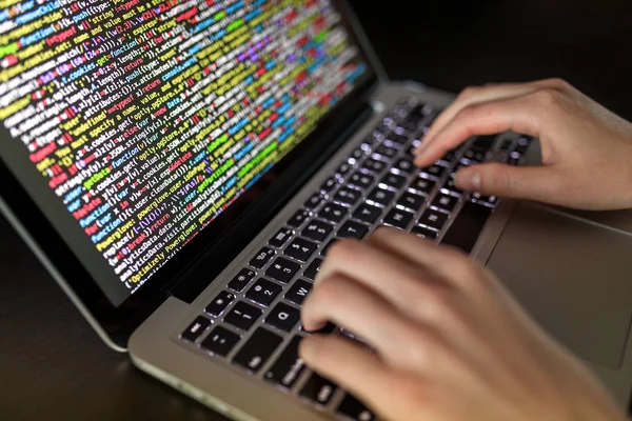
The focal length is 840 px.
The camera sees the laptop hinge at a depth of 63.9 centimetres.
